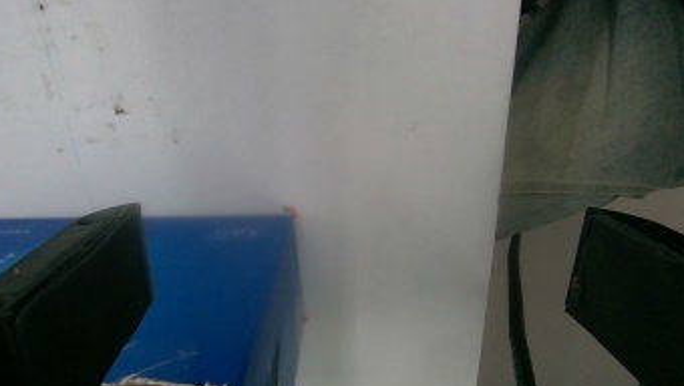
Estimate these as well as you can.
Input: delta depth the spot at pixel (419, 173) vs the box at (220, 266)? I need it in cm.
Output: 5.2 centimeters more distance.
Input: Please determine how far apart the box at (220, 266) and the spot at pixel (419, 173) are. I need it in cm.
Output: I get 14.5 centimeters.
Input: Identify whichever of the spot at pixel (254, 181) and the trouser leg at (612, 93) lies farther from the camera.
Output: Probably the trouser leg at (612, 93).
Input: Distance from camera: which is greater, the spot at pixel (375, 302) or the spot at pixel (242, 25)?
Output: Probably the spot at pixel (375, 302).
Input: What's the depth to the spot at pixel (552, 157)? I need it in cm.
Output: About 40.7 centimeters.
